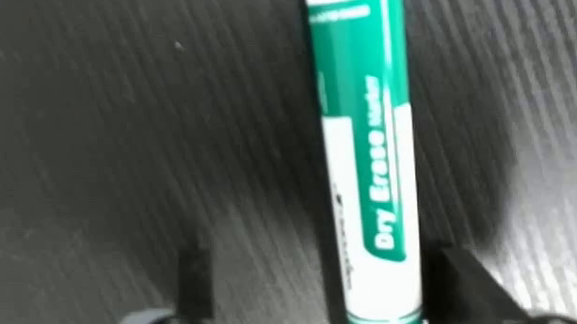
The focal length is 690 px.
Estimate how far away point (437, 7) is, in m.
0.15
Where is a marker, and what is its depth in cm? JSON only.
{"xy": [372, 185], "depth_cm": 15.1}
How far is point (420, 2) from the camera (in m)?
0.15
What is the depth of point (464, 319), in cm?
14.4
